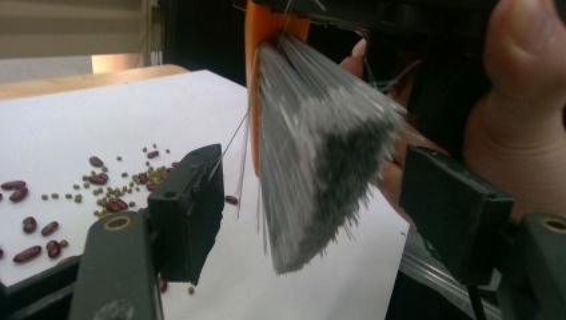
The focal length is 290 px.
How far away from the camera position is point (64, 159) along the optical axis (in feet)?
0.99

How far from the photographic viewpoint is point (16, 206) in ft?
0.79

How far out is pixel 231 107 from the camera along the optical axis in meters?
0.52

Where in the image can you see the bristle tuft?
(321, 154)

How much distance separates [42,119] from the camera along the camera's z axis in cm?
35.3

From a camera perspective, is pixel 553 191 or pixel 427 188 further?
pixel 553 191

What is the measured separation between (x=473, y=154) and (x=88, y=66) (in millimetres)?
1862

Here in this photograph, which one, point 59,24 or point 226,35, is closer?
point 226,35

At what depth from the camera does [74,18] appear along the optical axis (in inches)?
52.61

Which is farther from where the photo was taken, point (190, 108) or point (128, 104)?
point (190, 108)

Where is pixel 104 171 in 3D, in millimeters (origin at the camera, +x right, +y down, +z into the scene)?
(-187, 12, 302)

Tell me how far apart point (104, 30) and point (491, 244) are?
6.001 feet

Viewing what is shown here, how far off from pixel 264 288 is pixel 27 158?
10.79 inches

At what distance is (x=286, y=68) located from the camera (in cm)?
9.2

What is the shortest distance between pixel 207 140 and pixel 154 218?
344 millimetres

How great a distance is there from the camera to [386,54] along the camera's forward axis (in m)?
0.13

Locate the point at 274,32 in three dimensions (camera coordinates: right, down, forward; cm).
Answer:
(-0.3, -4.5, 10.1)

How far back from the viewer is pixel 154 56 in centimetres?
175.2
